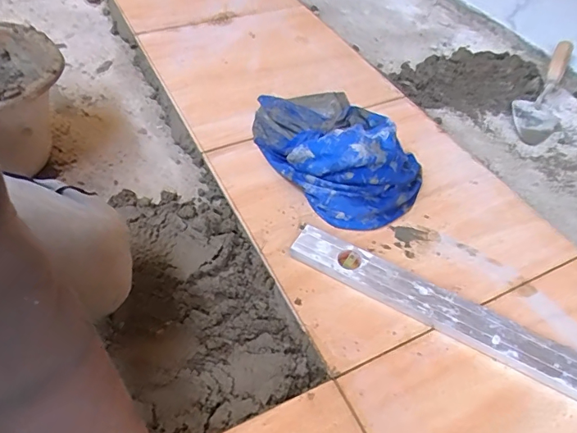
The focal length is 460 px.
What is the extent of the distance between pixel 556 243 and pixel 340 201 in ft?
1.01

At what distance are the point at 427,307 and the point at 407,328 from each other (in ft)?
0.11

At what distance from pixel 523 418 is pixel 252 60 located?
2.452 feet

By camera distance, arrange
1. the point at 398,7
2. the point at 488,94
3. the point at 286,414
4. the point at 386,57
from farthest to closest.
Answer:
1. the point at 398,7
2. the point at 386,57
3. the point at 488,94
4. the point at 286,414

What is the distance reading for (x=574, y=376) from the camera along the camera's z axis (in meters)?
0.49

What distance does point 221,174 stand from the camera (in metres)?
0.68

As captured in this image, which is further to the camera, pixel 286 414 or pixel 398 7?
pixel 398 7

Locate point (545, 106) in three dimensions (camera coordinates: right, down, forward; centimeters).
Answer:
(49.6, -21.3, 88.6)

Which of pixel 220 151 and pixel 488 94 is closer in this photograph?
pixel 220 151

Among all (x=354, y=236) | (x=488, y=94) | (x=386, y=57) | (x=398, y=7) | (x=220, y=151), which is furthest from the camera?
(x=398, y=7)

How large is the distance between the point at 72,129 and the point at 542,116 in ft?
2.81

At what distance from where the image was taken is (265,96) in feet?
2.59

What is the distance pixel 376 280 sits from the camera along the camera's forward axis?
552mm

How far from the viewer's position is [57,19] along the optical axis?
40.82 inches

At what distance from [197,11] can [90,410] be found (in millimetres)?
978

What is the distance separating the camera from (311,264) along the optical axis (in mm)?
577

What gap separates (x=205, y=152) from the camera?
720 mm

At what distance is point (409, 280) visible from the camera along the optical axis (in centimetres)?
55.3

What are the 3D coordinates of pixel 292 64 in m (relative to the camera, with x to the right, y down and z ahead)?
(0.007, -0.301, 0.910)

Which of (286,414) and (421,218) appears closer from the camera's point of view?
(286,414)

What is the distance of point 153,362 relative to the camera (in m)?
0.50

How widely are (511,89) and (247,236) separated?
63.0 cm

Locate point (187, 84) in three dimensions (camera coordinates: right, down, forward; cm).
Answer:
(-19.1, -24.8, 86.6)
